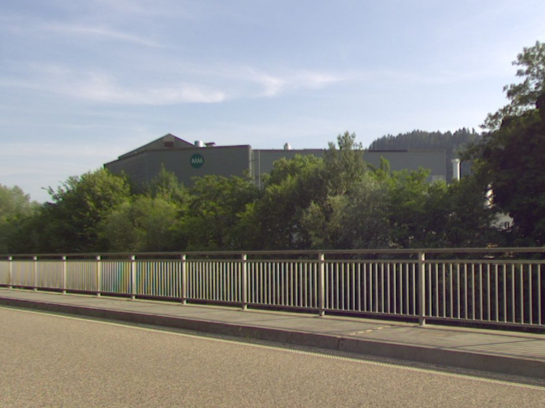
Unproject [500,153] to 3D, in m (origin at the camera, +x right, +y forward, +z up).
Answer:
(15.85, 38.61, 3.48)

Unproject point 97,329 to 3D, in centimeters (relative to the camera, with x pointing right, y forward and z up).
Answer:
(-329, 1165, -235)

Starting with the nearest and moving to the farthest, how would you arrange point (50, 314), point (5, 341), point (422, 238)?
point (5, 341) → point (50, 314) → point (422, 238)

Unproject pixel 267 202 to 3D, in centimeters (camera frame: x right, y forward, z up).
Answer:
(-22, 4588, 6)

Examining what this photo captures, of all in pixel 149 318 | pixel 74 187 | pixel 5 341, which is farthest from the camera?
pixel 74 187

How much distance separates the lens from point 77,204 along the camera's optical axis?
7807 centimetres

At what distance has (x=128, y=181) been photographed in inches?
3267

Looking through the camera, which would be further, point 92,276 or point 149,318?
point 92,276

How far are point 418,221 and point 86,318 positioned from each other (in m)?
26.1

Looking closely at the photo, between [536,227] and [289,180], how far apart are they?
2039 centimetres

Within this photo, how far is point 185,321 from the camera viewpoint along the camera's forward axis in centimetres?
1109

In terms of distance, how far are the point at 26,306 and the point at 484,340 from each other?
994 inches

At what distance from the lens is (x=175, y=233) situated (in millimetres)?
53631

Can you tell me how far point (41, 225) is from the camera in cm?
8305

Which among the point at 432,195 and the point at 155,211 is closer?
the point at 432,195

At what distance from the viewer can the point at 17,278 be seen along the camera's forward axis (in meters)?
21.7

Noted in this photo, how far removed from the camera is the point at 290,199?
4287cm

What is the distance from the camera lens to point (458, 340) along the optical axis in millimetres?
35338

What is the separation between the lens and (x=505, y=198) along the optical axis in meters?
35.8

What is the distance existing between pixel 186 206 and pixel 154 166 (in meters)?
21.5

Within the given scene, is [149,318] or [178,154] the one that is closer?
[149,318]

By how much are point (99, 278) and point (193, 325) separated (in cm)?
703

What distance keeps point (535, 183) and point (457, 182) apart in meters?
7.24
